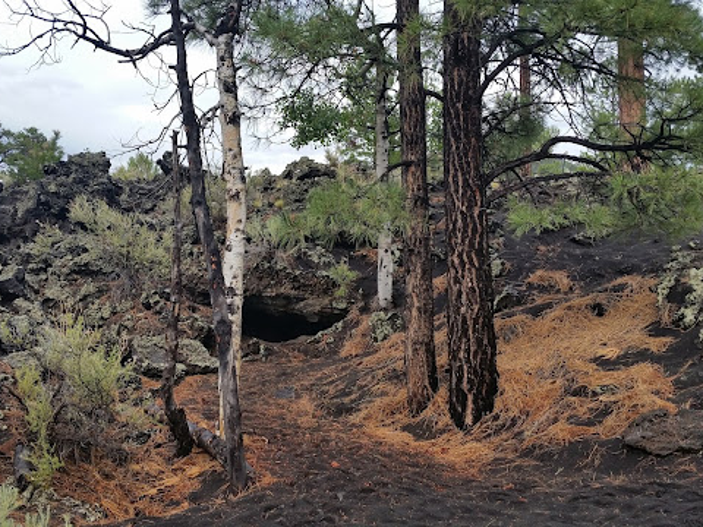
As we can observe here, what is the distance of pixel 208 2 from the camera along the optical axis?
7.26 meters

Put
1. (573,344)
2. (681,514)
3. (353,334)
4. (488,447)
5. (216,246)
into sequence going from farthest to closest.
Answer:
(353,334) → (573,344) → (488,447) → (216,246) → (681,514)

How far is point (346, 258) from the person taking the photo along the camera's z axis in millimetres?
13731

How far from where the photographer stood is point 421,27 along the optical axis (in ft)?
20.5

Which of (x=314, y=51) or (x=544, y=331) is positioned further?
(x=544, y=331)

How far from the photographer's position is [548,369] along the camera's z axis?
7.26 m

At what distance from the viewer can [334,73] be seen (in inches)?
295

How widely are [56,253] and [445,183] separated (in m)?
11.8

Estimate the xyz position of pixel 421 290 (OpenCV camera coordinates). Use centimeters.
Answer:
(85, 33, 744)

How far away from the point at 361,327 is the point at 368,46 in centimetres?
601

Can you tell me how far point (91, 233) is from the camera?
1523 cm

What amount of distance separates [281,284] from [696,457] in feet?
28.0

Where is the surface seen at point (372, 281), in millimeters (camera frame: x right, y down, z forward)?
(455, 398, 13088)

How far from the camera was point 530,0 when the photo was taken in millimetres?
5786

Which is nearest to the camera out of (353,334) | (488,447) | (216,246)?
(216,246)

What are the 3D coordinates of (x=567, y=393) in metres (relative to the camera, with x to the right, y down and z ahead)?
(2.37, 1.42, 6.70)

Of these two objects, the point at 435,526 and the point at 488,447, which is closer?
the point at 435,526

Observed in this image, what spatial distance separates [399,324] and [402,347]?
1.24m

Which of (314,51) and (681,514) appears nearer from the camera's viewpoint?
(681,514)

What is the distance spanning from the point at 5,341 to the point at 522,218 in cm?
751

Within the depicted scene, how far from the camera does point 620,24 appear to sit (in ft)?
18.8

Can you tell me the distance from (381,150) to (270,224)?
3.75 meters

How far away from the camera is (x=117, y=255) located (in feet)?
42.2
